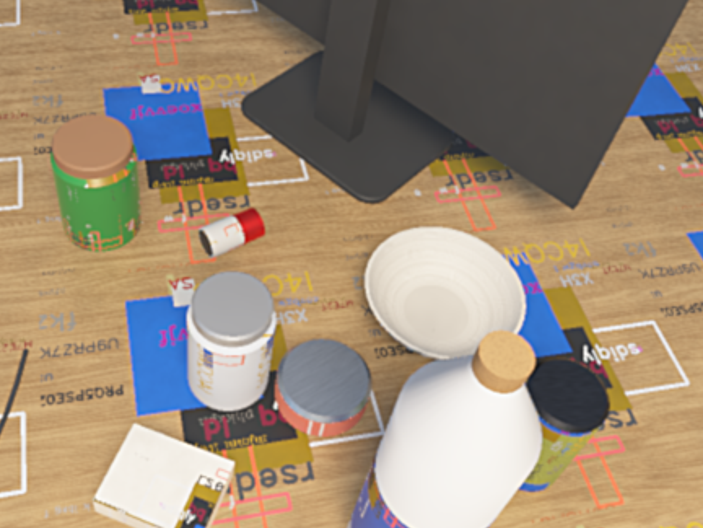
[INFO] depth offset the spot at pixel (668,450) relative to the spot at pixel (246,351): 4.9 inches
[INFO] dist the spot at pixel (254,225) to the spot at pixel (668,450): 17.4 inches
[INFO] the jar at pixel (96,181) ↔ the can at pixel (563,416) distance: 17.6 inches
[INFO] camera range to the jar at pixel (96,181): 29.4 inches
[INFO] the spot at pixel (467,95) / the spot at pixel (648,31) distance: 8.0 inches
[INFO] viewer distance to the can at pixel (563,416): 25.8 inches
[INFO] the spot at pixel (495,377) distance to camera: 17.5 inches
